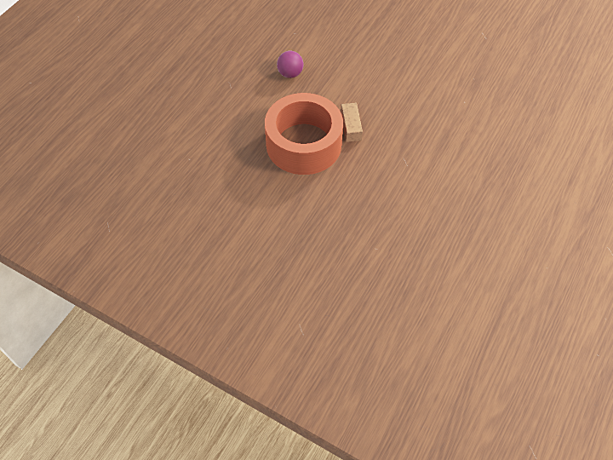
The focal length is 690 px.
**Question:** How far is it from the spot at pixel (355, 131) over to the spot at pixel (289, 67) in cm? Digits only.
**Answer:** 14.7

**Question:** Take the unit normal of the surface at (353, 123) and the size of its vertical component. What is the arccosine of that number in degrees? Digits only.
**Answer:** 0

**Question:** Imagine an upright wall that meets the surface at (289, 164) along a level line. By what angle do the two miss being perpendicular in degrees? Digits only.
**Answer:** 90

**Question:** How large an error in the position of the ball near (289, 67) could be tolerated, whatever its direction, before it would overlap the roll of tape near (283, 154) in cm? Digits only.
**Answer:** 6.6

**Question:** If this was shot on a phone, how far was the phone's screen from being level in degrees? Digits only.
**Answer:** 32

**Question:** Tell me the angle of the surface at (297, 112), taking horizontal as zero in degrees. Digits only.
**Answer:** 90

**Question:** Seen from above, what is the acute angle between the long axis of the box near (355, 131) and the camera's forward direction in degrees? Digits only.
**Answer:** 7

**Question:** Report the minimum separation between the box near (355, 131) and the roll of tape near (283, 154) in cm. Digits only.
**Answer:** 0.7

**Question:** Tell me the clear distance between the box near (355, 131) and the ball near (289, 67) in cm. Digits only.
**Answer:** 8.8

